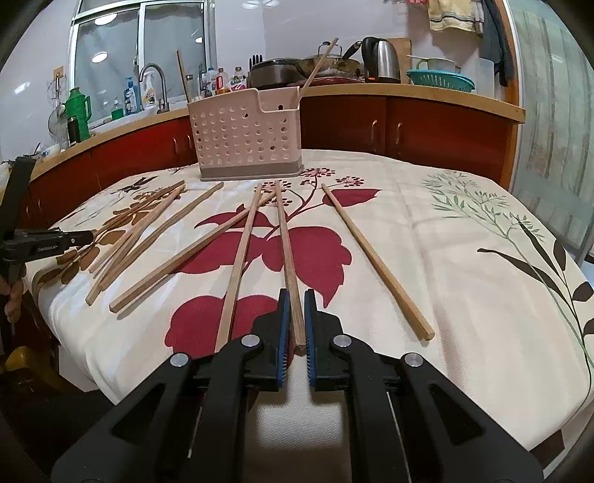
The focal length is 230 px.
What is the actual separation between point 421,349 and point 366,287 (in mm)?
57

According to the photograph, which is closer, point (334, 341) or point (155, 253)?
point (334, 341)

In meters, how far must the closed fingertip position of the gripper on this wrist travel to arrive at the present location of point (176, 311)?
0.085

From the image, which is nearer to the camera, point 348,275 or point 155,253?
point 348,275

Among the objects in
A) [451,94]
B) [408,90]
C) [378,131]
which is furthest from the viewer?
[378,131]

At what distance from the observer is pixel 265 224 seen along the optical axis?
22.8 cm

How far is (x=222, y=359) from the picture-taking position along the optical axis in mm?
66

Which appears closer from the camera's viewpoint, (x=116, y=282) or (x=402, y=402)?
(x=402, y=402)

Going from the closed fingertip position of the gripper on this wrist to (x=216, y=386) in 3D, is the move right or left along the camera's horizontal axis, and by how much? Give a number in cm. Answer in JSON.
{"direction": "left", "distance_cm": 2.5}

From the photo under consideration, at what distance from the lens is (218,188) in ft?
1.096

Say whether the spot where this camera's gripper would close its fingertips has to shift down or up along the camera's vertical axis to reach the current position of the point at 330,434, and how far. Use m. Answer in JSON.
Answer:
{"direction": "down", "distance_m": 0.046}

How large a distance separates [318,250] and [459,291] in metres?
0.116

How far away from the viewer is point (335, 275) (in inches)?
6.24

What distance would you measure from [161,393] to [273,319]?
0.191 ft

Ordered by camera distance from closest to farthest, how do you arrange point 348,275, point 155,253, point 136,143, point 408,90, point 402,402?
point 402,402
point 348,275
point 155,253
point 408,90
point 136,143

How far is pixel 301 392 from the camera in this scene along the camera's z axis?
0.090 meters

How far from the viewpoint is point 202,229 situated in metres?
0.228

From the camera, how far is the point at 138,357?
0.328 ft

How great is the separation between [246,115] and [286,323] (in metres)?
0.321

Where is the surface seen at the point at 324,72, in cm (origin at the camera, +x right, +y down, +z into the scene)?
(12.4, -78.2, 86.1)

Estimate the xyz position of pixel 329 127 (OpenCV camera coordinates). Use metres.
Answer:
(0.115, -0.406, 0.756)

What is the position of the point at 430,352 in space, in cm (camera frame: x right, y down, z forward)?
(7.2, 6.1, 9.8)

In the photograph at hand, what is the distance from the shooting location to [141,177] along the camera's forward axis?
1.725 ft

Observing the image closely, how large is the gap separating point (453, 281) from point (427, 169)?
319 mm

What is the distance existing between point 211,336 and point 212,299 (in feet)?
0.104

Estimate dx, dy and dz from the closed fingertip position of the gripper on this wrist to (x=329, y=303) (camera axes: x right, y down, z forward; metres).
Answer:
(0.019, 0.003, 0.009)

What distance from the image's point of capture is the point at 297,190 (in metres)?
0.304
